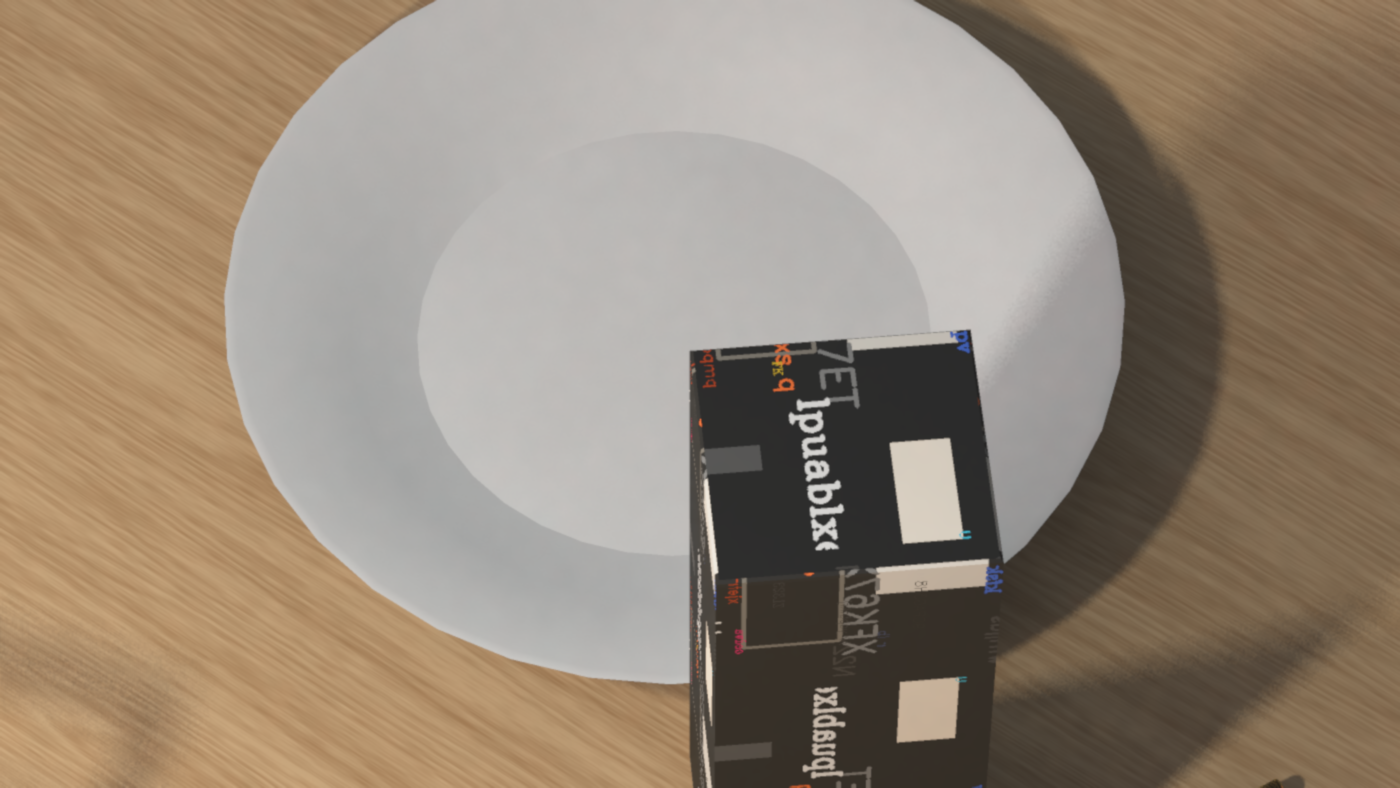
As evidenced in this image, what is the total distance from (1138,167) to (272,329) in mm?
263

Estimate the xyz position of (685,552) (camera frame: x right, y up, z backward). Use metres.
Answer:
(-0.004, -0.045, -1.777)

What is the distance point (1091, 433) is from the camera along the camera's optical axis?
177.6 cm

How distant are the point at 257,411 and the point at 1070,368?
0.232m

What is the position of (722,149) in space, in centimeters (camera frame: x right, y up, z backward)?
(0.7, 7.2, -185.6)

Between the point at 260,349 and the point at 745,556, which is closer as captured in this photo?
the point at 745,556

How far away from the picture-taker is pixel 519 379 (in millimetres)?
1810

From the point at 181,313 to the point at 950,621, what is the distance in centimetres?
34.8

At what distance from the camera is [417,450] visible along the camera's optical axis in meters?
1.793

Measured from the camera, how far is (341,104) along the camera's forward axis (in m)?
1.842

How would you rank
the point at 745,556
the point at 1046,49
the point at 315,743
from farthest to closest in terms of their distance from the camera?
the point at 1046,49 > the point at 315,743 > the point at 745,556

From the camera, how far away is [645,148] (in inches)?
73.06

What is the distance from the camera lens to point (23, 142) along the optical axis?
1.862 meters

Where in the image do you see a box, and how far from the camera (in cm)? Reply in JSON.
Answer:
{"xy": [842, 565], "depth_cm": 154.2}

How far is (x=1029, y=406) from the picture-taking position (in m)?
1.791

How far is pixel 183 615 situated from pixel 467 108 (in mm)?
186

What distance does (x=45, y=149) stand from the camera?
186.0cm

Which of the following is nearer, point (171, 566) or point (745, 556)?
point (745, 556)
